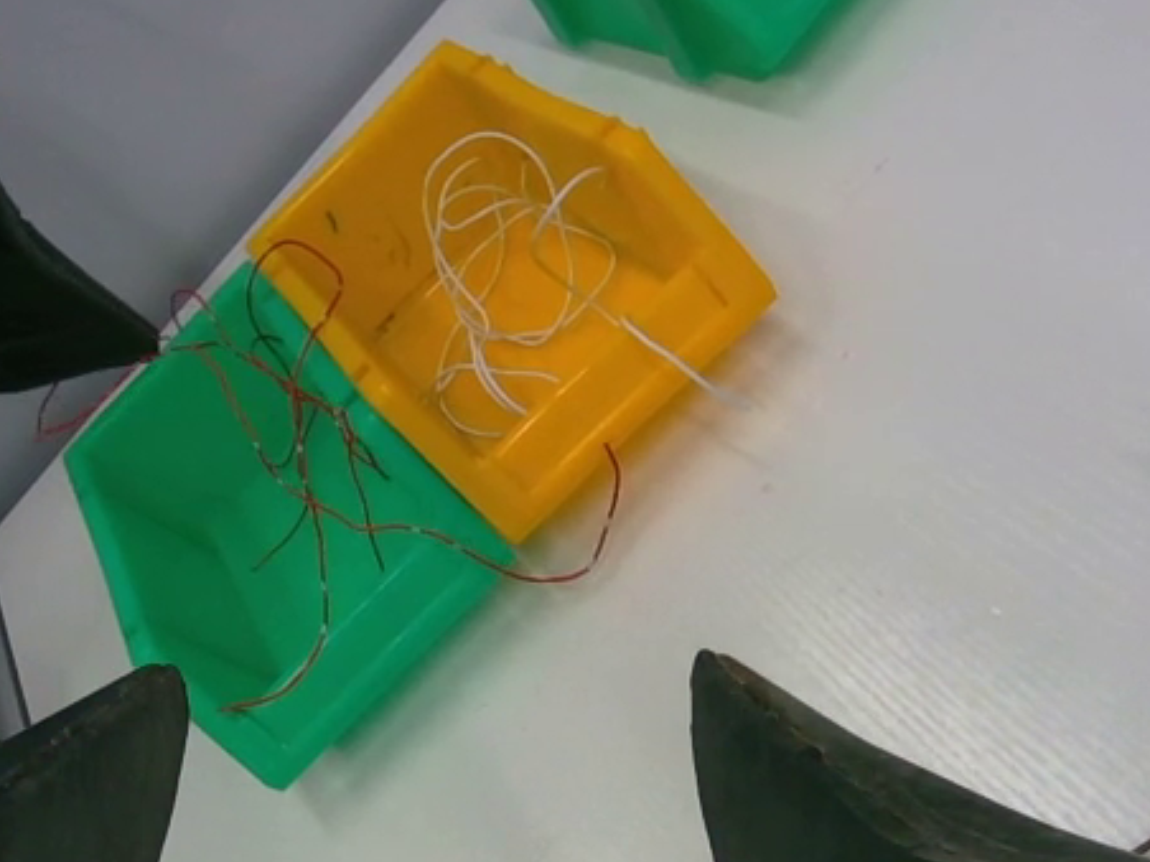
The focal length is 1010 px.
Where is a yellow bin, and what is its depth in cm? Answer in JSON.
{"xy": [683, 288], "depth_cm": 32.1}
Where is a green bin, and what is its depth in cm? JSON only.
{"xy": [207, 550], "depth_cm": 45.3}
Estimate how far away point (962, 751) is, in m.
0.254
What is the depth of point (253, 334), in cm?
42.8
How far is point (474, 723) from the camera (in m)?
0.348
